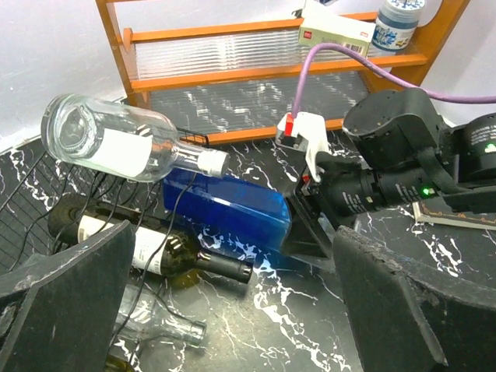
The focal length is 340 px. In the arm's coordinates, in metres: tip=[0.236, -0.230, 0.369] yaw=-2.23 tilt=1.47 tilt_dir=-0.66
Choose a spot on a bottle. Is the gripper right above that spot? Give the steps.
Bottle: at (114, 138)
Going straight down, the gripper lands at: (224, 353)
Gap right in the image ≈ -0.146 m
Gap up in the image ≈ 0.226 m
Image right, in the arm's axes = (cos(yaw), sin(yaw)) = (cos(-2.23), sin(-2.23)) = (-0.612, -0.790)
Image up, in the arm's axes = (-sin(yaw), cos(yaw)) = (0.790, -0.612)
Move = gap right × image right + gap up × image up = -0.146 × (-0.612, -0.790) + 0.226 × (0.790, -0.612) = (0.268, -0.023) m
Goal = tip + move = (0.236, -0.230) + (0.268, -0.023) = (0.504, -0.253) m
Length of the move = √(0.268² + (-0.023)²) = 0.269 m
Lined up (within 0.02 m)? 0.269 ≥ 0.02, so no
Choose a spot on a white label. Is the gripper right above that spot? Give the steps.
White label: at (119, 159)
Going straight down, the gripper lands at: (224, 353)
Gap right in the image ≈ -0.138 m
Gap up in the image ≈ 0.201 m
Image right, in the arm's axes = (cos(yaw), sin(yaw)) = (cos(-2.23), sin(-2.23)) = (-0.612, -0.790)
Image up, in the arm's axes = (-sin(yaw), cos(yaw)) = (0.790, -0.612)
Move = gap right × image right + gap up × image up = -0.138 × (-0.612, -0.790) + 0.201 × (0.790, -0.612) = (0.243, -0.014) m
Goal = tip + move = (0.236, -0.230) + (0.243, -0.014) = (0.479, -0.244) m
Length of the move = √(0.243² + (-0.014)²) = 0.243 m
Lined up (within 0.02 m)? 0.243 ≥ 0.02, so no
